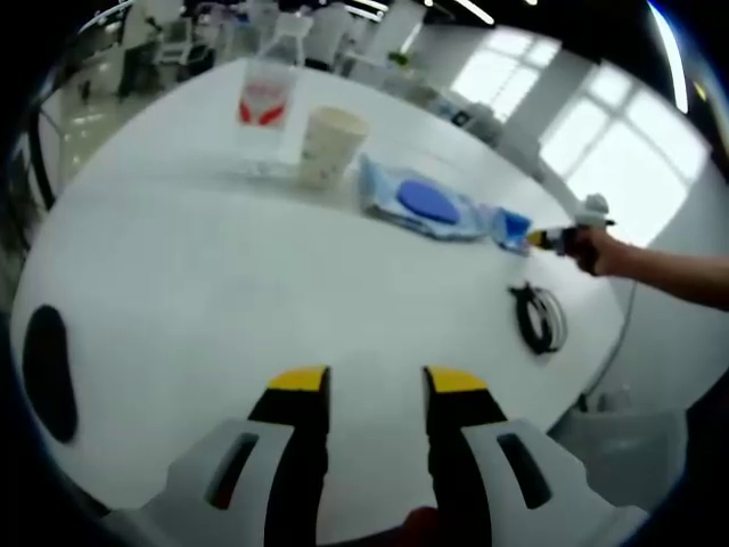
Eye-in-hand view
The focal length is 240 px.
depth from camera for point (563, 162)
1.84 meters
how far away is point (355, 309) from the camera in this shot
0.19 meters
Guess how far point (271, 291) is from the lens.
0.16 meters
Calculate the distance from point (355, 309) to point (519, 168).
1.67 meters
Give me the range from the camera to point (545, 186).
2.05 meters
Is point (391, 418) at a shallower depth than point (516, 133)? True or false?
true
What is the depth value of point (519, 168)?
1.33 meters
